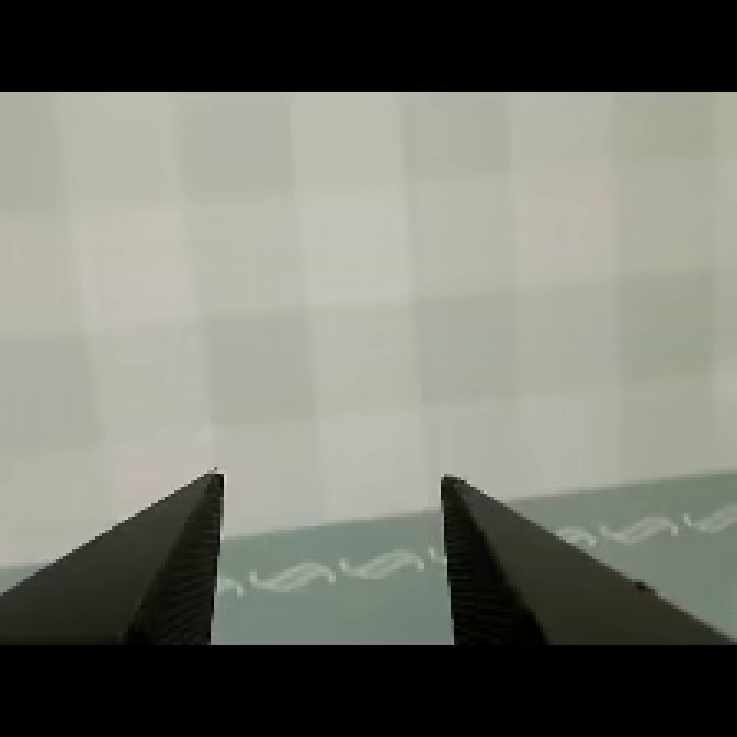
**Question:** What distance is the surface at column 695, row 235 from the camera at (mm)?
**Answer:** 298 millimetres

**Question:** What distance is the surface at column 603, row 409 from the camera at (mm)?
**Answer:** 306 millimetres

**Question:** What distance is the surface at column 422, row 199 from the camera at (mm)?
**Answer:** 281 millimetres

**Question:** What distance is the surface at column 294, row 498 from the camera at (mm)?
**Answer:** 296 millimetres

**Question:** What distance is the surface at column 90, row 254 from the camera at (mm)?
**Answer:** 269 millimetres

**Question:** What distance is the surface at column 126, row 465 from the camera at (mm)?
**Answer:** 285 millimetres

